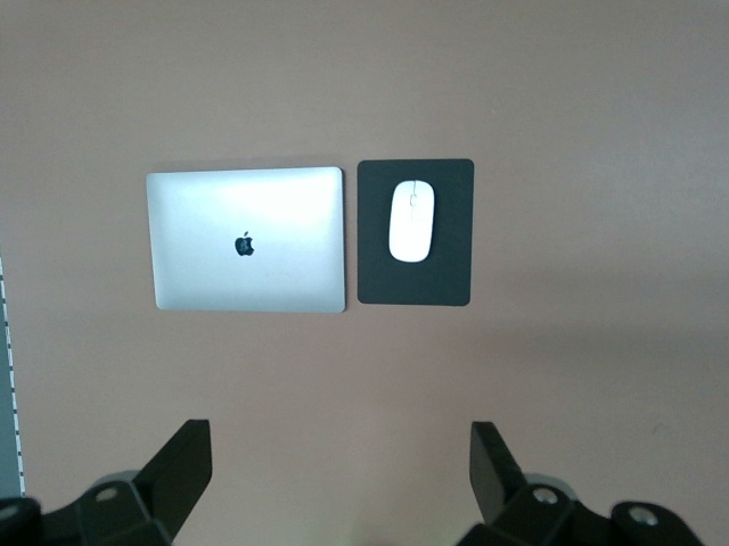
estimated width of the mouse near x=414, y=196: 59mm
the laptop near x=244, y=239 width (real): 211mm
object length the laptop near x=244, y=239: 301mm
